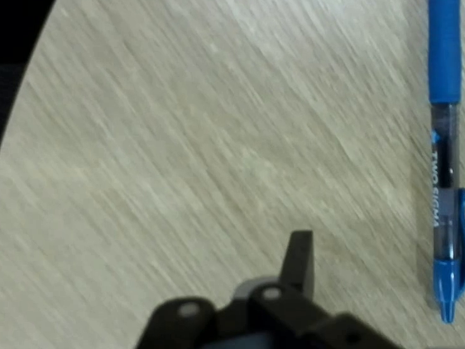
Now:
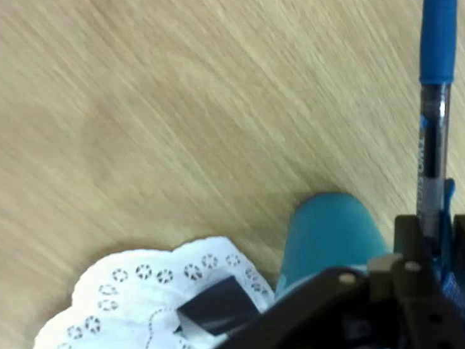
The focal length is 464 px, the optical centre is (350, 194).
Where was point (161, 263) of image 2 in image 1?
out of view
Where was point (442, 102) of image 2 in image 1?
moved
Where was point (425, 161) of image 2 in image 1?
moved
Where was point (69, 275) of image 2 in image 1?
out of view
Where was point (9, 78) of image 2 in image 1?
[99, 283]
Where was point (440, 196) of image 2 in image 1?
moved
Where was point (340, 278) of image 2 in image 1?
on the gripper
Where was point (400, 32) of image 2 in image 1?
out of view
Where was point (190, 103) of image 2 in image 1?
hidden
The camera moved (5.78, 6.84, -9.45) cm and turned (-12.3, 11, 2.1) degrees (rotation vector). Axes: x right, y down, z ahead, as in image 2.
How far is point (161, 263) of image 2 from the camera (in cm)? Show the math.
In image 1: out of view, so can't triangulate
Estimated depth ≈ 33.2 cm
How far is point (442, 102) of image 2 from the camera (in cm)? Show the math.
In image 1: it moved, so can't triangulate
Estimated depth ≈ 14.8 cm
